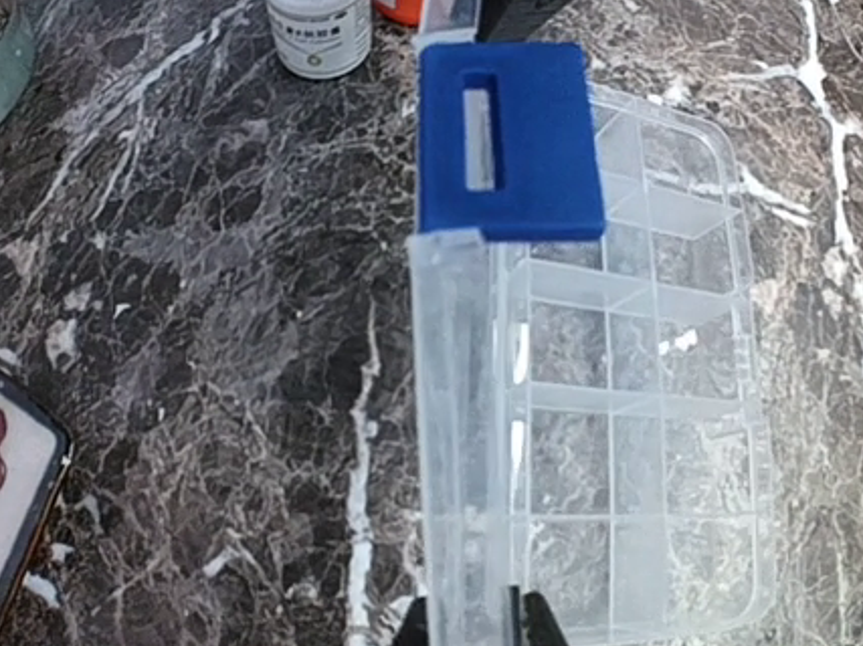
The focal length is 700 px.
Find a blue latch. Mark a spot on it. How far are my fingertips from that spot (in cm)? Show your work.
Where the fingertips would meet: at (480, 622), depth ≈ 9.2 cm
Blue latch: at (506, 116), depth ≈ 7.6 cm
Ahead = object depth - fingertip depth = 7.6 - 9.2 = -1.6 cm
Right of the fingertips ≈ 0.2 cm
Down from the fingertips ≈ -6.9 cm
Distance = sqrt(ahead^2 + right^2 + down^2) = sqrt((-1.6)^2 + 0.2^2 + (-6.9)^2) = 7.1 cm
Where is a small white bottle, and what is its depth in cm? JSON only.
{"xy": [316, 5], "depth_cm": 19.4}
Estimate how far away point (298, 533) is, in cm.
17.5
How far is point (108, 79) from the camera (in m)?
0.224
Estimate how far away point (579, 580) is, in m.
0.151
